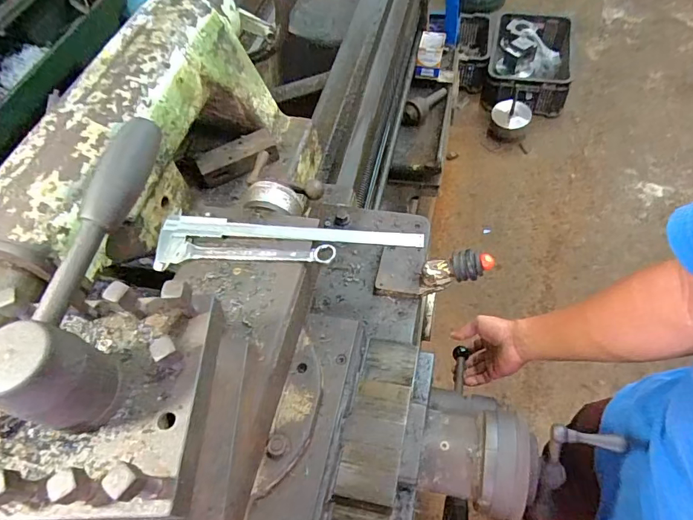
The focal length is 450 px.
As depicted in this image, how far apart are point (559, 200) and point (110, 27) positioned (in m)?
2.304

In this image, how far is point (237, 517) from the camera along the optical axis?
1.157ft

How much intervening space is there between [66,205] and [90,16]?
2.329 meters

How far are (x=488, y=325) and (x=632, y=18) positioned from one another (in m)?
2.348

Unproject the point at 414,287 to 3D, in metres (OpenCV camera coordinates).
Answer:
(0.087, 0.035, 0.559)

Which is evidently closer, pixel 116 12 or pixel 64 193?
pixel 64 193

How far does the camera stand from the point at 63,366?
9.81 inches

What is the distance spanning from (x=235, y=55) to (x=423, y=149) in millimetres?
795

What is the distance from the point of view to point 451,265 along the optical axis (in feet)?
1.778

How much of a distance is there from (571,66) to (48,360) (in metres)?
2.244

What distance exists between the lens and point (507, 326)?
2.136ft

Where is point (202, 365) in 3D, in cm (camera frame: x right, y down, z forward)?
(-9.4, 7.0, 30.3)

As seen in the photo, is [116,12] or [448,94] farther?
[116,12]

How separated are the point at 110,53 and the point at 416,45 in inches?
39.73

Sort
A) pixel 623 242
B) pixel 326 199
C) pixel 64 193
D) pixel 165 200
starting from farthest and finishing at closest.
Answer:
pixel 623 242, pixel 326 199, pixel 165 200, pixel 64 193

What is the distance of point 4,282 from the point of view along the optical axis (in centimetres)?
39.7

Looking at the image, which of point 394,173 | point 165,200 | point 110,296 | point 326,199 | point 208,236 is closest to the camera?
point 110,296

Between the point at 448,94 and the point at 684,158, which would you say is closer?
the point at 448,94

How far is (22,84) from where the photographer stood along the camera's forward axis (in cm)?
193.1

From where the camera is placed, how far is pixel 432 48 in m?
1.383

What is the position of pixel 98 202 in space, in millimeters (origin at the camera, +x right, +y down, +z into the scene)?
(-150, -35, 283)

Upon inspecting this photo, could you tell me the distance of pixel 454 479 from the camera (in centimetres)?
44.5

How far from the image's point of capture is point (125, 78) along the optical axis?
49.8cm
